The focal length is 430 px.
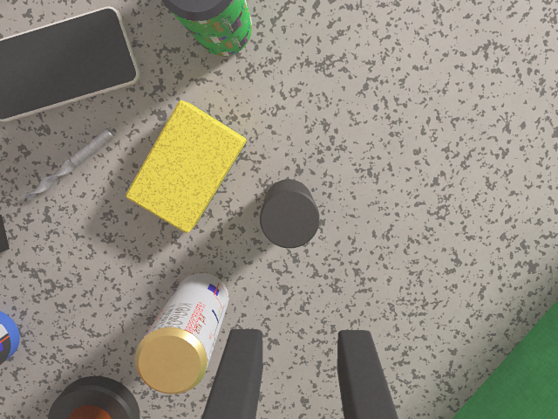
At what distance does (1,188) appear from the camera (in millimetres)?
427

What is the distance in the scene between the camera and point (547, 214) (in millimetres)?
426

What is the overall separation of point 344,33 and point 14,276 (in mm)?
407

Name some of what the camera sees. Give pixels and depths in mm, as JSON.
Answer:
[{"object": "sponge", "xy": [186, 167], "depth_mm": 383}, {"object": "phone", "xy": [56, 65], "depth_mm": 398}, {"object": "can", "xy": [183, 335], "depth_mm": 310}, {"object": "cylinder", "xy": [289, 214], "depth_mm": 344}]

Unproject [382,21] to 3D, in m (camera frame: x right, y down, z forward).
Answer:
(0.097, -0.176, 0.396)

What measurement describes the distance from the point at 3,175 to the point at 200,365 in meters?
0.282

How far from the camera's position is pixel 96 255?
1.437 feet

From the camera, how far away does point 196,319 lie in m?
0.336

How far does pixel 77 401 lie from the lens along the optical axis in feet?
1.457

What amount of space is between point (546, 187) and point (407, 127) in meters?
0.154

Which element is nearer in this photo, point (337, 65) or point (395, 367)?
point (337, 65)

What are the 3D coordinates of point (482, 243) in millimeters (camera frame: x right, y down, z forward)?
(209, 34, 432)

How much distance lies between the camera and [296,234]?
347 mm

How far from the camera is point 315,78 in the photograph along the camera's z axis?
1.331ft

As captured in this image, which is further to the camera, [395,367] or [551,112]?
[395,367]

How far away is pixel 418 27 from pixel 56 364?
500 mm

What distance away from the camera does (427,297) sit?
17.41 inches
